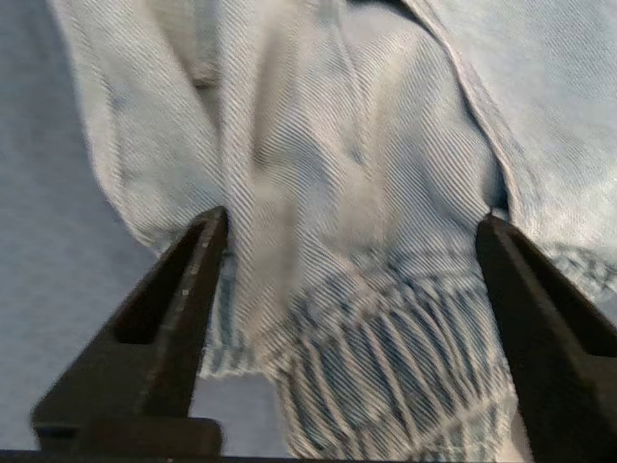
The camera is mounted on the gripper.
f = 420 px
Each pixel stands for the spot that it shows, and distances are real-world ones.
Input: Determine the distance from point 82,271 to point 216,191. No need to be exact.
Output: 7cm
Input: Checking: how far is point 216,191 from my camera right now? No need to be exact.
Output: 15cm
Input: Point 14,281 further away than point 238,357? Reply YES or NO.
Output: YES
